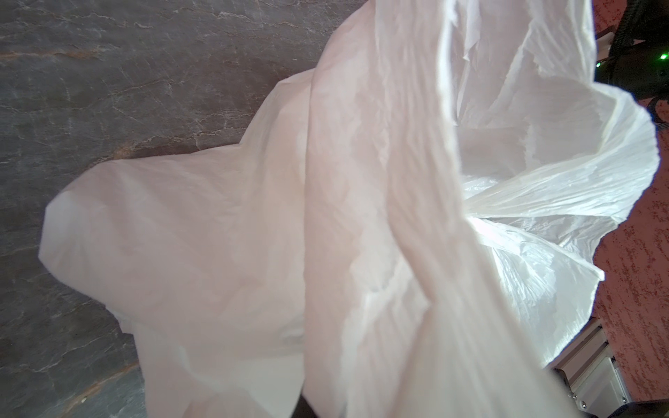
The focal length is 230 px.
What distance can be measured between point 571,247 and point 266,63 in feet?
1.15

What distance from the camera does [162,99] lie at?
0.803 ft

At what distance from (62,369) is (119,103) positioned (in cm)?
21.1

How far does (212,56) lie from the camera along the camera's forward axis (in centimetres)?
28.1

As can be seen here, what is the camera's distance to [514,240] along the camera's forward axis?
0.14 meters

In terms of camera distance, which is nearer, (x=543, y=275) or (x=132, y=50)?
(x=543, y=275)

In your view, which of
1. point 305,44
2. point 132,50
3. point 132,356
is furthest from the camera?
point 305,44

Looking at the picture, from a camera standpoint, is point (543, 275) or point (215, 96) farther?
point (215, 96)

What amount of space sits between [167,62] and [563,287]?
15.39 inches

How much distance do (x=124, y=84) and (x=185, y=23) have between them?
0.10 m

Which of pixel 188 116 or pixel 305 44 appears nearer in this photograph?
pixel 188 116

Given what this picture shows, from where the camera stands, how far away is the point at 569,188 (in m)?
0.12

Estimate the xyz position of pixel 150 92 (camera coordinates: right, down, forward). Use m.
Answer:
(-0.186, -0.110, 0.242)

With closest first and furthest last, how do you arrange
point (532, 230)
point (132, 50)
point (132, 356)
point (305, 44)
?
1. point (532, 230)
2. point (132, 356)
3. point (132, 50)
4. point (305, 44)

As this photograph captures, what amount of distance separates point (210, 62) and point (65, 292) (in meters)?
0.25

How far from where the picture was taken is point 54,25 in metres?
0.22

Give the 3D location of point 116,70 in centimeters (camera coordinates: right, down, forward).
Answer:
(-21.4, -12.7, 23.4)

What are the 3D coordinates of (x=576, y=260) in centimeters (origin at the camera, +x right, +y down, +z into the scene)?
(14.6, 3.0, 14.1)

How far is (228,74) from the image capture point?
0.932 feet

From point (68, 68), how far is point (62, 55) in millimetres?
13

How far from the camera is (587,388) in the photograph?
1.357 ft

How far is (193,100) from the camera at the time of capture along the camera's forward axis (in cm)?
25.8

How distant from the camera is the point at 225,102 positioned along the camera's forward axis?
0.27 meters
